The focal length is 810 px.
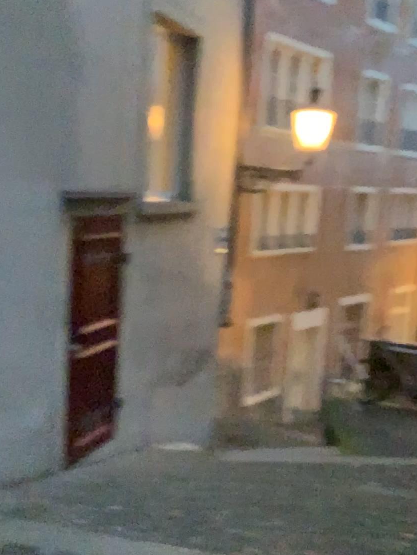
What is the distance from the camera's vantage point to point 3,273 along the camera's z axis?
4792 mm

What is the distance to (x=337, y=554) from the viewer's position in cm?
434

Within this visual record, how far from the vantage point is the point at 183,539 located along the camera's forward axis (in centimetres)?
439

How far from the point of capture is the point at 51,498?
15.7 feet
